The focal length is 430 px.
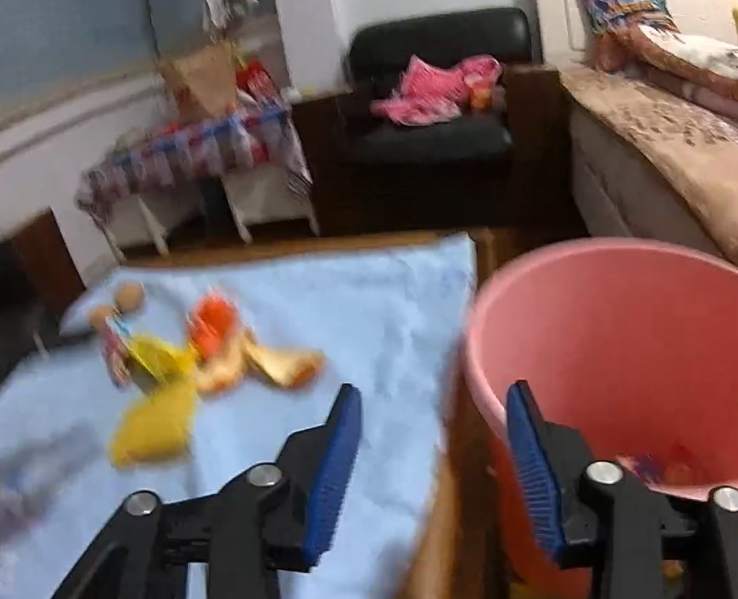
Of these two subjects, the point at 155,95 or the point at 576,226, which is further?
the point at 155,95

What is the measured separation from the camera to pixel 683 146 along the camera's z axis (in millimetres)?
501

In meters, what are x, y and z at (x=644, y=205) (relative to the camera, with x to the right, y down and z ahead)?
(0.450, -0.156, 0.592)

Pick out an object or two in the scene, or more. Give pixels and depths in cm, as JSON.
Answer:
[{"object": "pink bin", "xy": [641, 363], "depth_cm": 28.9}]

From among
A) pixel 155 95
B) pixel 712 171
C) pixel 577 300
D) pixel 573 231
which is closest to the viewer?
pixel 577 300

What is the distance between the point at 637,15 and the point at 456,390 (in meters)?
1.77

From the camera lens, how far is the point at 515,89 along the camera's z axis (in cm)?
113.4

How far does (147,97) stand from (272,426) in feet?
8.47

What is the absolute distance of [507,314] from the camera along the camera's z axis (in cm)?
26.5

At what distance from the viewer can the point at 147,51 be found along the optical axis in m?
2.02

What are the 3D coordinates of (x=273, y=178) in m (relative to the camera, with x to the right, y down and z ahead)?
(-0.380, -0.462, 1.595)

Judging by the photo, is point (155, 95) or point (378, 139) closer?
point (378, 139)

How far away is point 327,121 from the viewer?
1354 millimetres

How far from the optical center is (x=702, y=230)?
0.38 m

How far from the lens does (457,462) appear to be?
0.20 m

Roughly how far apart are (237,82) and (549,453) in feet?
7.37

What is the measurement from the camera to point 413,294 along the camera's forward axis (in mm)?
340

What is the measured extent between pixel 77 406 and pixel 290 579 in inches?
10.79
